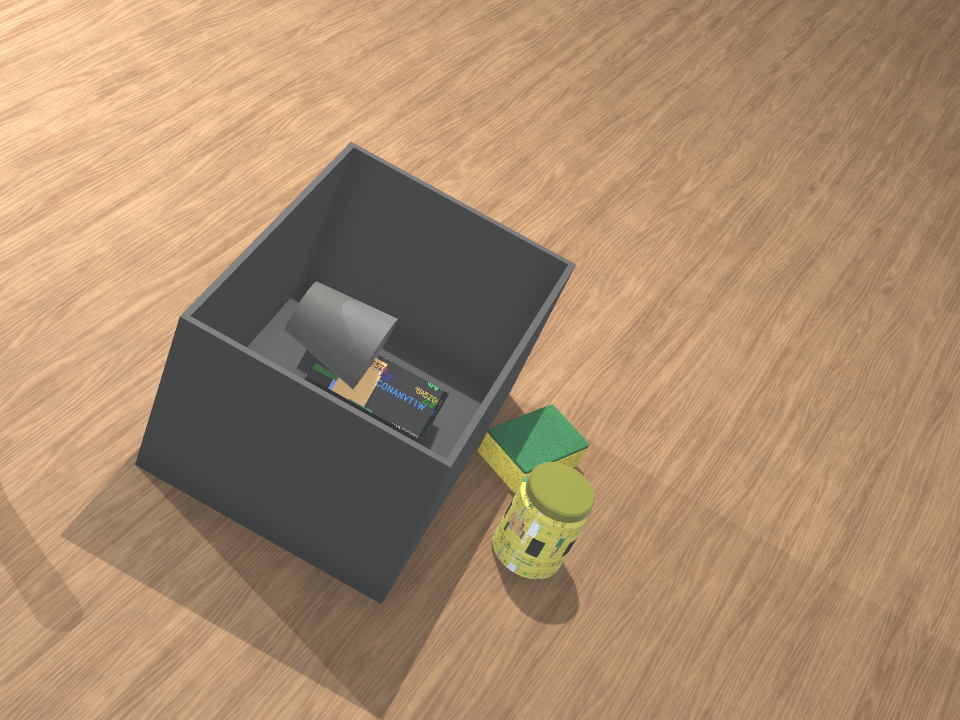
The distance between the lens and the spot at (x=463, y=191) is 2.18 m.
The image puts the sponge located at (x=531, y=444) at a depth of 1.79 m.
Looking through the camera, the cup located at (x=340, y=331) is about 1.62 m away.
